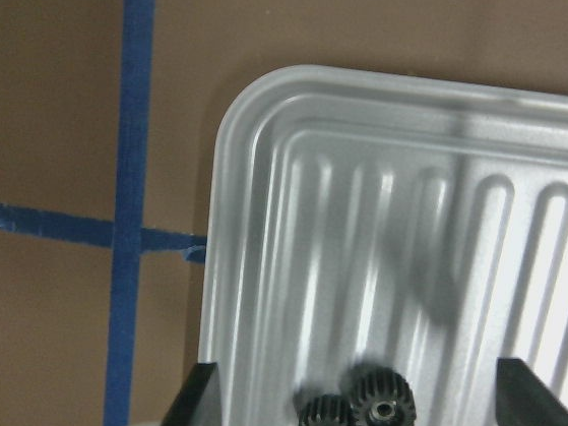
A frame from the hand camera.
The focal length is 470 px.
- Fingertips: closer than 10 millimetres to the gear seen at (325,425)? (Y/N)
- N
